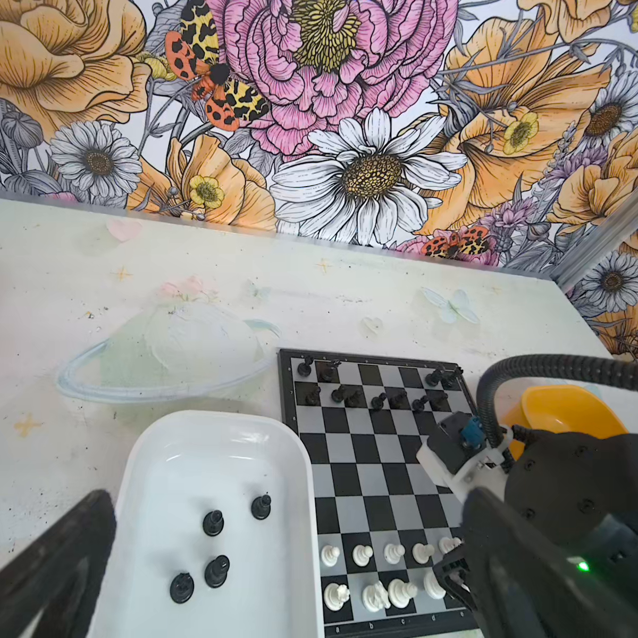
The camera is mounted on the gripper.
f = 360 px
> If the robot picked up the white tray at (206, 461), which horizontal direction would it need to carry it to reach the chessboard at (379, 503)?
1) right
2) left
1) right
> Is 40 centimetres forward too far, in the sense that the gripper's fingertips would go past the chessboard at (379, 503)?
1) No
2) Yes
2) Yes
